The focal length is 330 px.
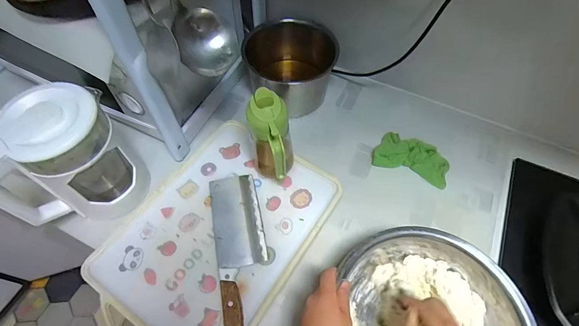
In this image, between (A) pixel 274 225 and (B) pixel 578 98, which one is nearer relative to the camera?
(A) pixel 274 225

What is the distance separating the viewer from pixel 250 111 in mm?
481

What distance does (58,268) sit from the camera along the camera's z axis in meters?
1.184

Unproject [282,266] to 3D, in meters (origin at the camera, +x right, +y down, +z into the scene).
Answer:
(-0.011, 0.172, 0.543)

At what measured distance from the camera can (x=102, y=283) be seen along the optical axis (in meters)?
0.501

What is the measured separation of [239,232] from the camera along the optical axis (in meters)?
0.558

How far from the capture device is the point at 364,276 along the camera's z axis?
535 millimetres

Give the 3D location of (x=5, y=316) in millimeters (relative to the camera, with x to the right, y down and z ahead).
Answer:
(-945, 509, 1089)

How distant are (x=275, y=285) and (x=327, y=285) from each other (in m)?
0.130

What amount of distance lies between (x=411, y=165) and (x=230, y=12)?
0.481 m

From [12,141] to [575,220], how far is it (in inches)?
33.56

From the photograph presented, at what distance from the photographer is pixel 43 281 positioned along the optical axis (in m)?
1.165

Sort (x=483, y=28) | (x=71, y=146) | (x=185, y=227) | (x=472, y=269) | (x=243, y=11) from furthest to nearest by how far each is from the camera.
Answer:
(x=483, y=28) > (x=243, y=11) > (x=185, y=227) > (x=472, y=269) > (x=71, y=146)

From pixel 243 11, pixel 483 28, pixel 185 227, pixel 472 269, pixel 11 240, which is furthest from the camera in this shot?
pixel 11 240

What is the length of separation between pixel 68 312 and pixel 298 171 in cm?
117.4

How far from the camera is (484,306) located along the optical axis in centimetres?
48.8

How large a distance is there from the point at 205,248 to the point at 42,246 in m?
0.919

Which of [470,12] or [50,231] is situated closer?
[470,12]

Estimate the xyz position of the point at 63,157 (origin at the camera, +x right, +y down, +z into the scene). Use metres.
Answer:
(-0.296, -0.007, 0.428)

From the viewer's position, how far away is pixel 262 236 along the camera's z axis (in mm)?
557

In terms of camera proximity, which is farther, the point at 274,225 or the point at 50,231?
the point at 50,231

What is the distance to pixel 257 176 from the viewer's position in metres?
0.625

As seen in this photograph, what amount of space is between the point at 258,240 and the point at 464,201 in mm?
396
